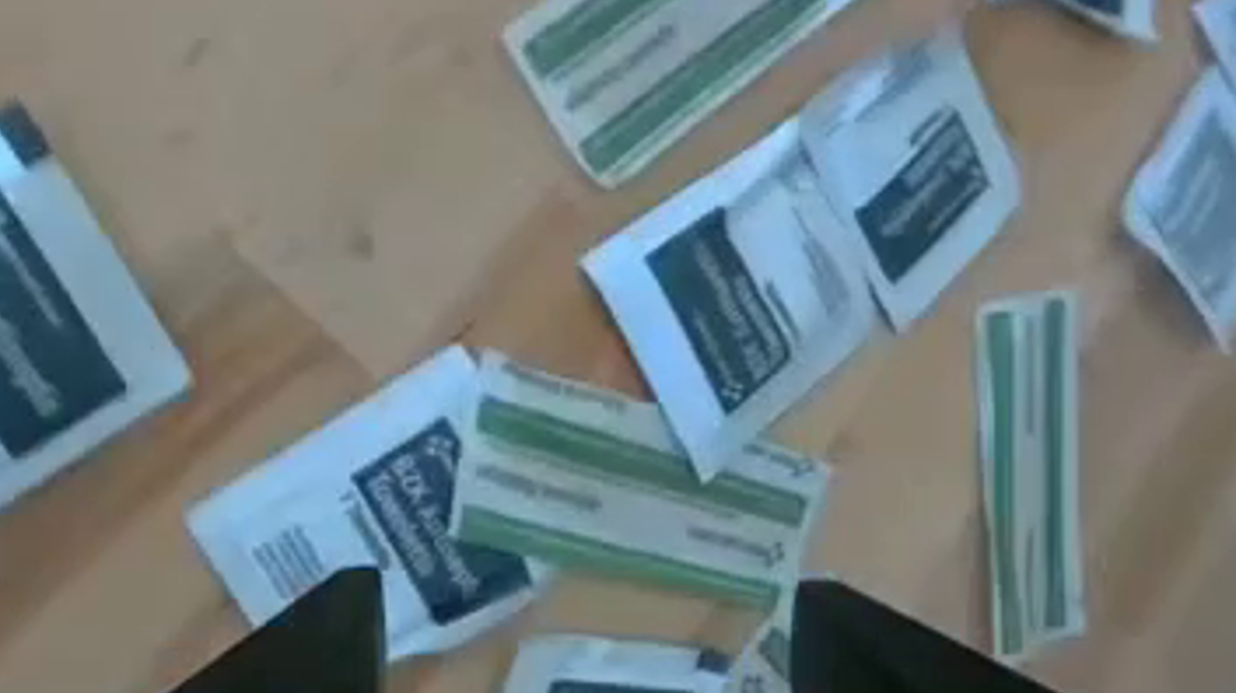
<question>Teleop here, how wide is the green-and-white strip seen at (586, 498) so I can set the jaws?
(A) 68mm (B) 32mm</question>
<answer>(B) 32mm</answer>
<question>What is the distance between the camera and the green strip seen at (758, 33)?
(A) 220mm (B) 471mm</question>
<answer>(A) 220mm</answer>
<question>Distance of the square white packet seen at (337, 505) from the lens?
(A) 94mm (B) 195mm (C) 46mm</question>
<answer>(B) 195mm</answer>
